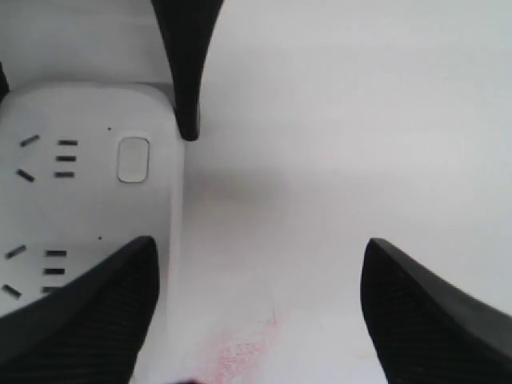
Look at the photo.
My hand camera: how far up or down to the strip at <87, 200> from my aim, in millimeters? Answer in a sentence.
In the end effector frame, the vertical misalignment between the approach axis and the strip at <87, 200> is 13 millimetres up.

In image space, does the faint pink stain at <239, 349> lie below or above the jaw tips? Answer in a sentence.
In the picture, the faint pink stain at <239, 349> is below the jaw tips.

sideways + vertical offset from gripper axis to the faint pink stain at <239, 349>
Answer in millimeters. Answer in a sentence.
To center the faint pink stain at <239, 349> on the tool axis, the gripper moves 8 millimetres left and 56 millimetres down.

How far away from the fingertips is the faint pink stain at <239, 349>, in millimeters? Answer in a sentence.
The faint pink stain at <239, 349> sits 66 millimetres from the gripper's fingertips.

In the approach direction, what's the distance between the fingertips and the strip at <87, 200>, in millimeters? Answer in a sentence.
Measured along the approach axis, the fingertips are short of the strip at <87, 200> by 35 millimetres.

